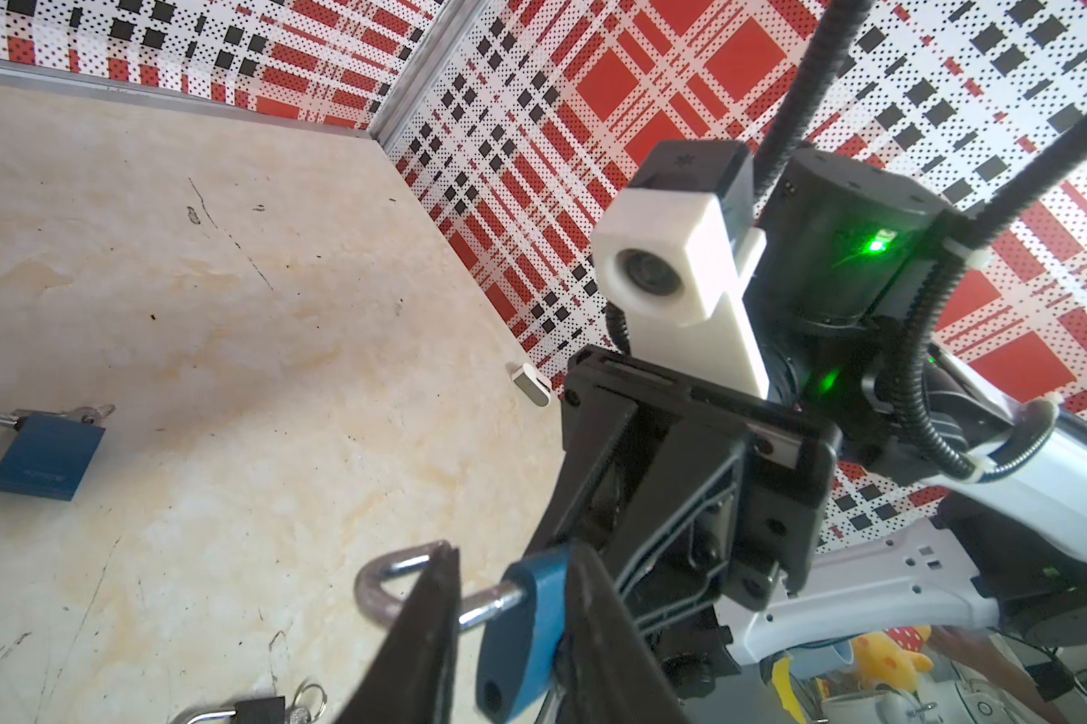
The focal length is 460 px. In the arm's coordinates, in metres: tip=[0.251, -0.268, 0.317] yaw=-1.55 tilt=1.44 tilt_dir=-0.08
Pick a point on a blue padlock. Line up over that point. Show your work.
Blue padlock: pixel (522, 637)
Where the gripper would land: (464, 609)
Gap right in the image ≈ 0.021 m
Gap up in the image ≈ 0.002 m
Image right, in the arm's axes = (cos(yaw), sin(yaw)) = (cos(-1.55), sin(-1.55)) = (0.021, -1.000)
Image up, in the arm's axes = (-sin(yaw), cos(yaw)) = (1.000, 0.021)
Move = gap right * image right + gap up * image up = 0.021 * (0.021, -1.000) + 0.002 * (1.000, 0.021) = (0.002, -0.021) m
Target = tip + move = (0.251, -0.268) + (0.002, -0.021) = (0.253, -0.289) m
Length of the move = sqrt(0.002^2 + (-0.021)^2) = 0.021 m
Lined up before moving (within 0.02 m)? 0.021 >= 0.02, so no
